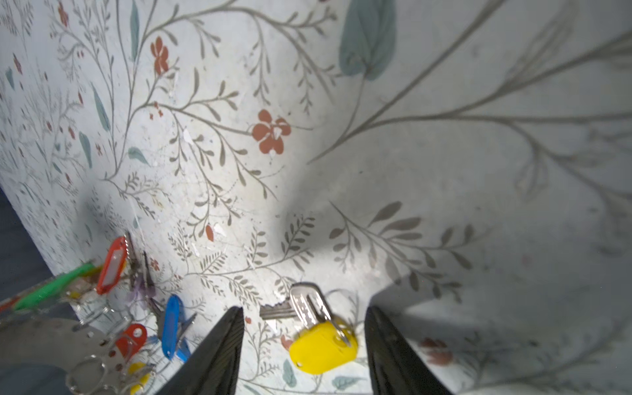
The key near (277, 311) or the floral table cover near (389, 151): which is closer to the fingertips of the gripper?
[A] the floral table cover [B] the key
Answer: [B]
Which is it in the photo: is the floral table cover near (389, 151) up or down from the yellow tag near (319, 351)?
[A] down [B] up
Answer: [B]
Destination is the yellow tag. Moving the floral table cover near (389, 151) there: closer to the camera or farther from the camera?
[A] farther [B] closer
Answer: [A]
